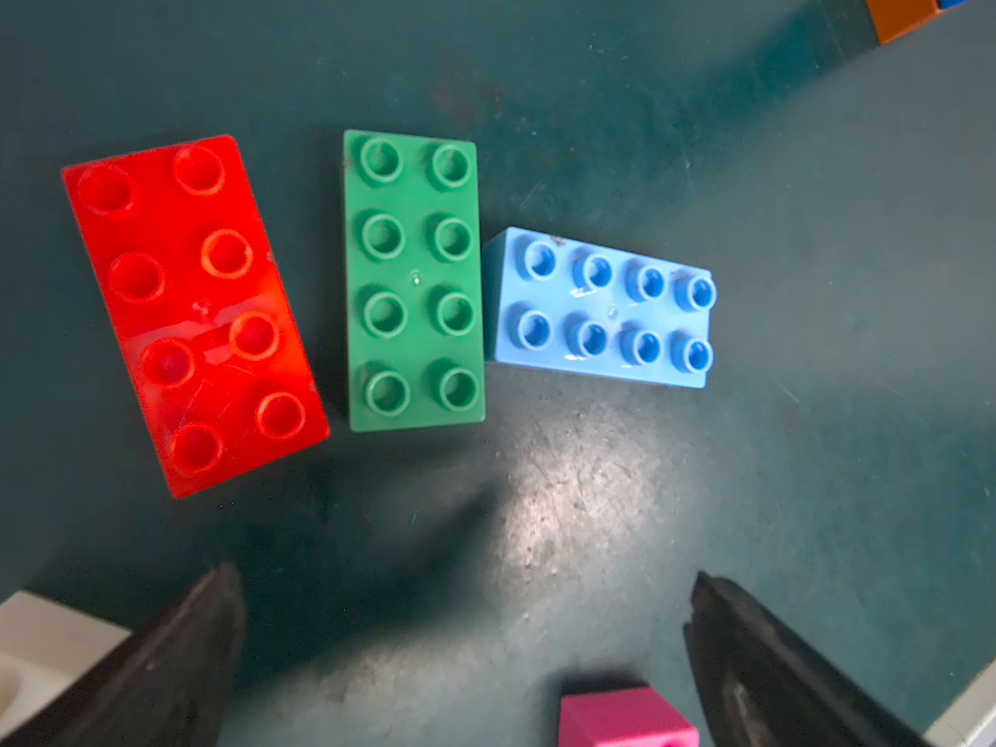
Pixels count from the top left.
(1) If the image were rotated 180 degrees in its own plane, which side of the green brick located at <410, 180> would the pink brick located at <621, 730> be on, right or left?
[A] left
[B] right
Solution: [A]
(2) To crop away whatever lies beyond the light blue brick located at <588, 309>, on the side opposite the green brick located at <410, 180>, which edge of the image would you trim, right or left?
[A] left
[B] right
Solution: [B]
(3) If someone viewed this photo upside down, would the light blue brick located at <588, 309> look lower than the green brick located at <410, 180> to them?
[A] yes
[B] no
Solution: [B]
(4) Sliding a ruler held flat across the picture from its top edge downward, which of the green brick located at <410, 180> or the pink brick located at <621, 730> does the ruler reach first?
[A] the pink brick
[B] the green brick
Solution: [B]
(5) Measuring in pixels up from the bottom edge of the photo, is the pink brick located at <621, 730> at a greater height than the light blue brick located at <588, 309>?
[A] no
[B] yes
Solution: [A]
